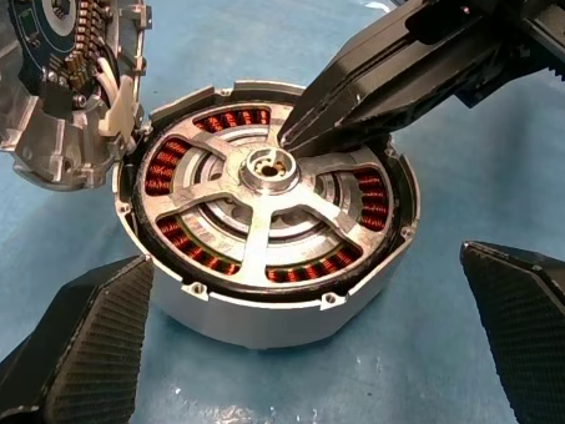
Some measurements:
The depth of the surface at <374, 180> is 15.0 cm.
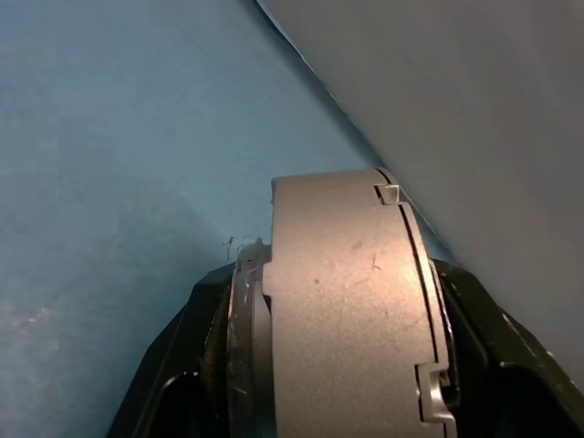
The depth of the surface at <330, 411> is 6.1 cm.
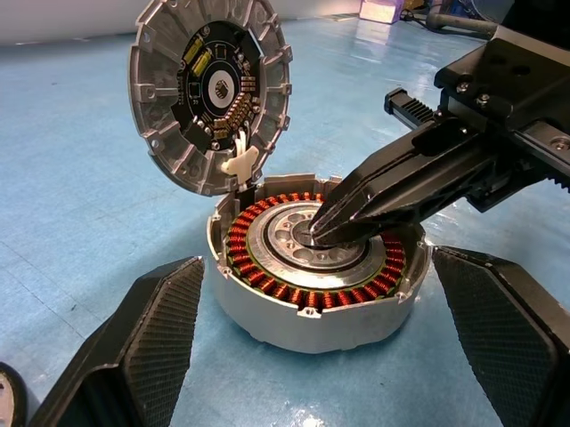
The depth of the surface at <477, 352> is 8.3 cm.
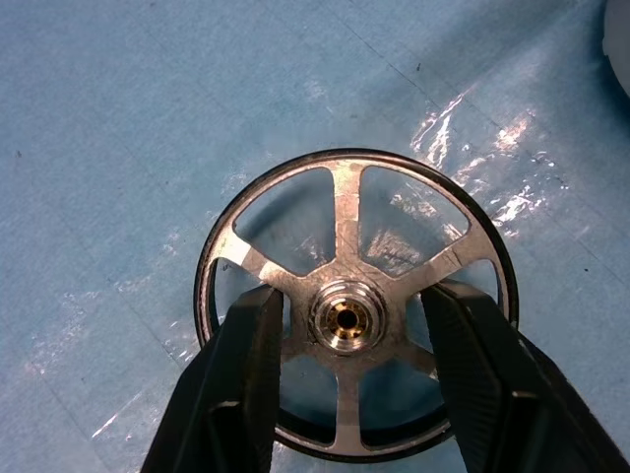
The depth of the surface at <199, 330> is 12.2 cm.
